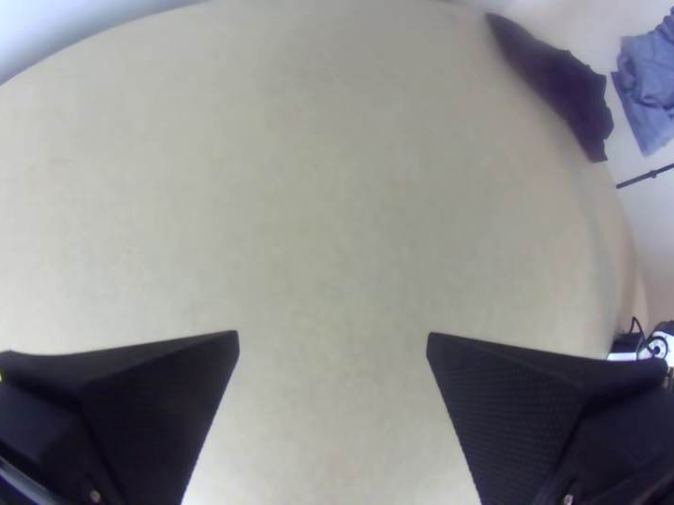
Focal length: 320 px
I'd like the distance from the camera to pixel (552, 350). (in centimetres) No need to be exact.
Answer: 32 cm.
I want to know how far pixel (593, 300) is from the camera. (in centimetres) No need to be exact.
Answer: 38 cm.
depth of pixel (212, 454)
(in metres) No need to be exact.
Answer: 0.19 m.
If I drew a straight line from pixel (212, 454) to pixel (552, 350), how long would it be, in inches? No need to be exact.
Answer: 15 in.
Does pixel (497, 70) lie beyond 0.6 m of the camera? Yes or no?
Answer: No.
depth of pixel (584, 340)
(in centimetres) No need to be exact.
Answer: 35 cm.
